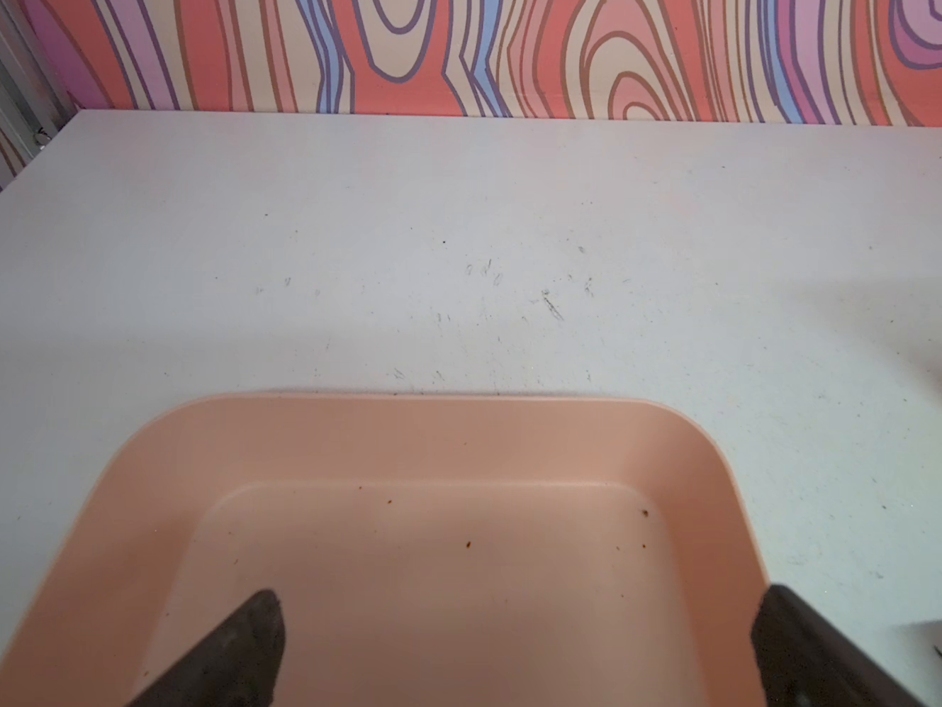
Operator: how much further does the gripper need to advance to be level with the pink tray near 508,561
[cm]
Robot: 5.6 cm
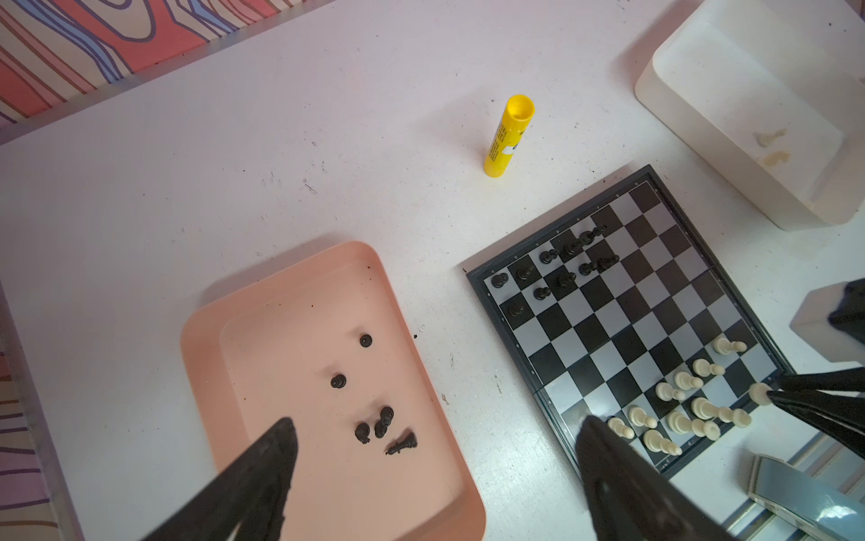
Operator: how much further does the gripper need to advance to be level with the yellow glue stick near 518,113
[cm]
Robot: 24.3 cm
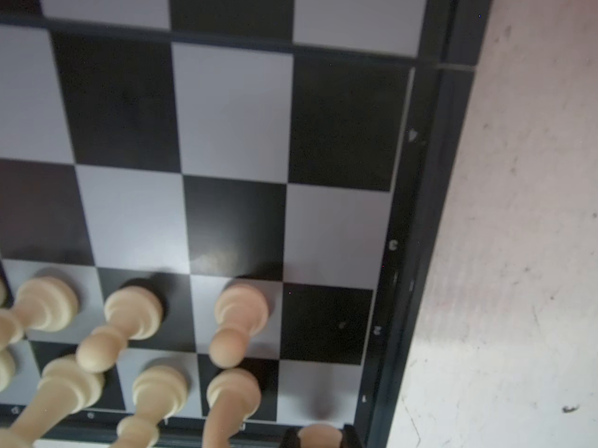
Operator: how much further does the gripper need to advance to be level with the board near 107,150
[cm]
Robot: 2.3 cm
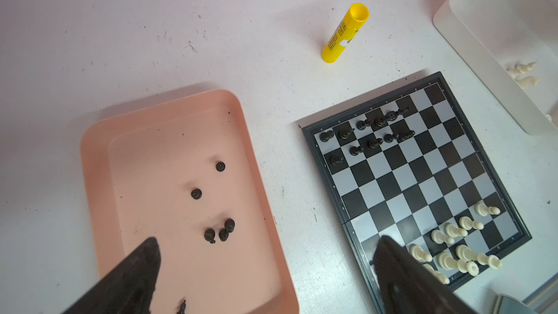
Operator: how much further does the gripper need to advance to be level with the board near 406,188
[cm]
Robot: 17.4 cm
